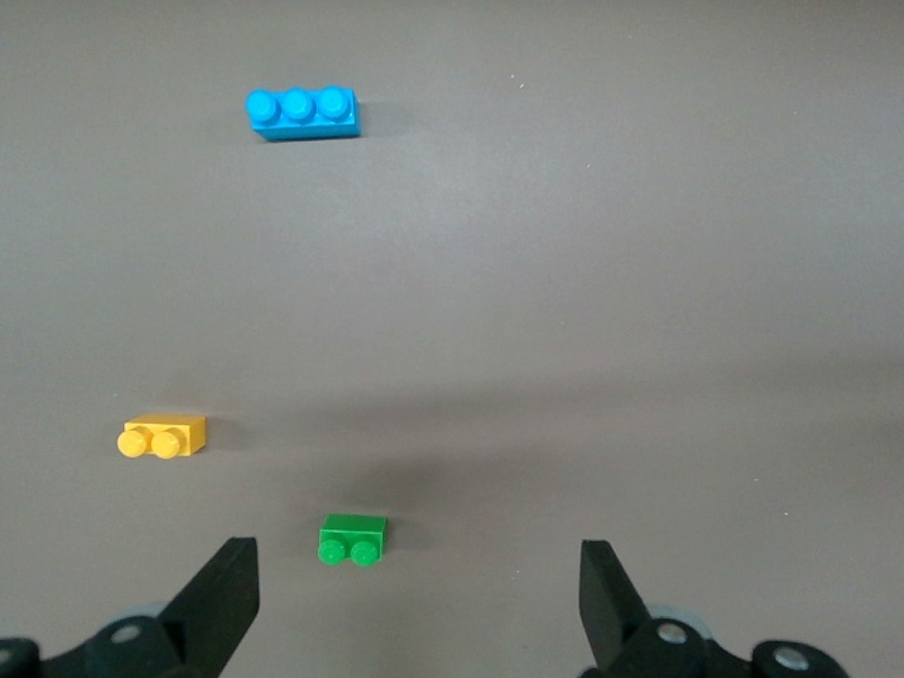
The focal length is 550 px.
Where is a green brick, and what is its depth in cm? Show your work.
Pixel: (356, 537)
Edge pixels: (320, 538), (383, 541)
Size in pixels = √((383 - 320)² + (541 - 538)²) = 63 px
Physical size ≈ 6.3 cm
Distance = focal length × physical size / size in pixels = 550 × 6.3 / 63 = 55.0 cm
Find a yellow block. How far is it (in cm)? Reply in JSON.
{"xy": [167, 437], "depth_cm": 51.5}
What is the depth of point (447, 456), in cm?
57.8
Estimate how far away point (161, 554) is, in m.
0.58
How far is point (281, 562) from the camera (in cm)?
58.7
